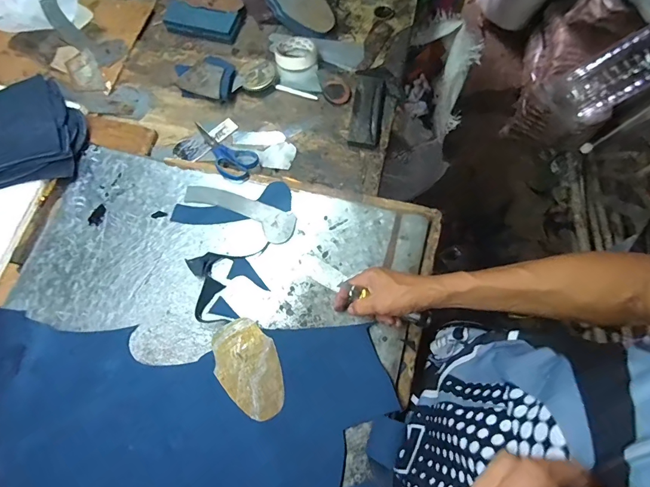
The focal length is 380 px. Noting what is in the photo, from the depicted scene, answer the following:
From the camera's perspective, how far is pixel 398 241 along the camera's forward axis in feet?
1.989

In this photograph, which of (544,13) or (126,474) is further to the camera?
(544,13)

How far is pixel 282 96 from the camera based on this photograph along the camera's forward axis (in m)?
0.752

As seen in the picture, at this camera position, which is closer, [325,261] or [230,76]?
[325,261]

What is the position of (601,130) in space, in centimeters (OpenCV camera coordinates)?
(111.6, -45.6, 154.4)

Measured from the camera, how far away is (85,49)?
0.802 m

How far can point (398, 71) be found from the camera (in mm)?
775

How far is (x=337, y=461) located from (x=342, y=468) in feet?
0.033

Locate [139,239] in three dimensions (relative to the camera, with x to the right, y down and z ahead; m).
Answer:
(-0.313, -0.007, 0.646)

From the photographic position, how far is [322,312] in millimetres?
586

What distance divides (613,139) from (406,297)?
1.586 metres

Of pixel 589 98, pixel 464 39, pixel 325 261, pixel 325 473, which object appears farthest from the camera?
pixel 589 98

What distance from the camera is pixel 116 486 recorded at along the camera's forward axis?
1.703ft

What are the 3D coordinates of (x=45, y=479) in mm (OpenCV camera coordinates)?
(-383, 324, 525)

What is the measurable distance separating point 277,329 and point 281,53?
568 mm

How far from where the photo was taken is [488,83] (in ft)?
6.307

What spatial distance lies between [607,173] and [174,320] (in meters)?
1.698

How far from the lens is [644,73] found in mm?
1356

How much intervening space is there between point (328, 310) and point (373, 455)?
204mm

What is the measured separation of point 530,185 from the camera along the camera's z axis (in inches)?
65.19

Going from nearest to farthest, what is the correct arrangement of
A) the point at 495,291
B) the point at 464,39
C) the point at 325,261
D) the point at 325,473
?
the point at 495,291 → the point at 325,473 → the point at 325,261 → the point at 464,39

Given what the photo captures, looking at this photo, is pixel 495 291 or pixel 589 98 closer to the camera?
pixel 495 291

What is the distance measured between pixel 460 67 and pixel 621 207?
923 mm
